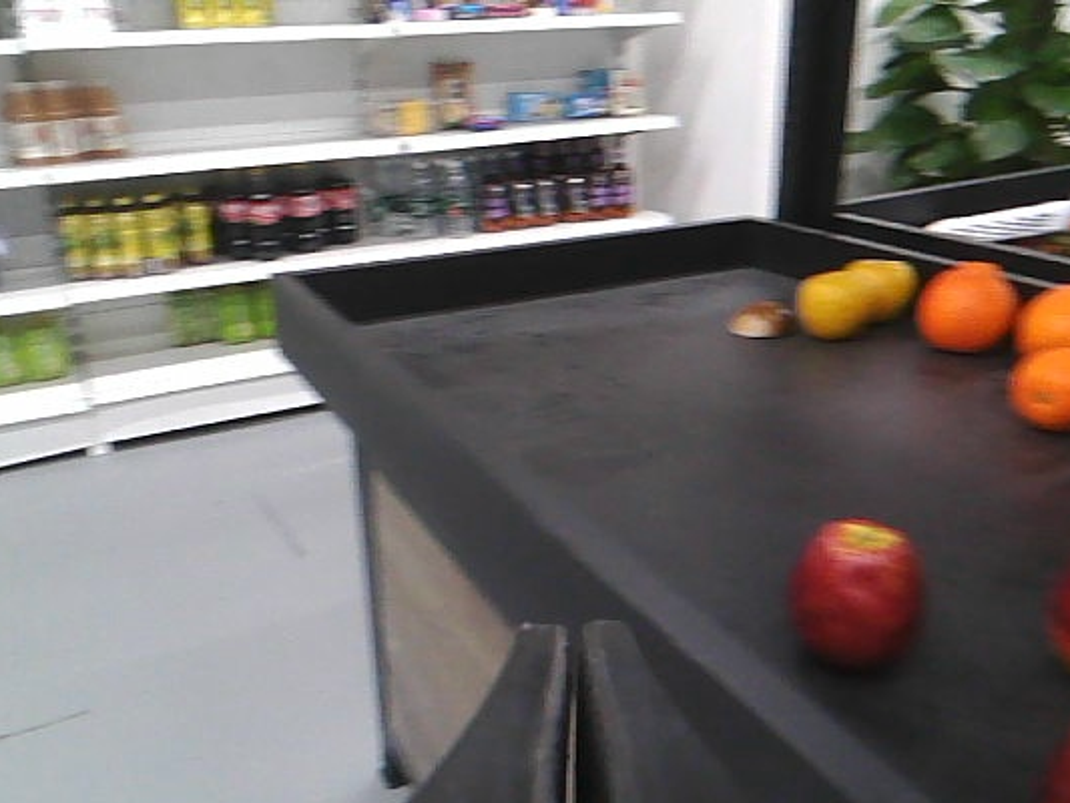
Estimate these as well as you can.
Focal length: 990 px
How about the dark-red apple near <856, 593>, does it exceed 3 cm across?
yep
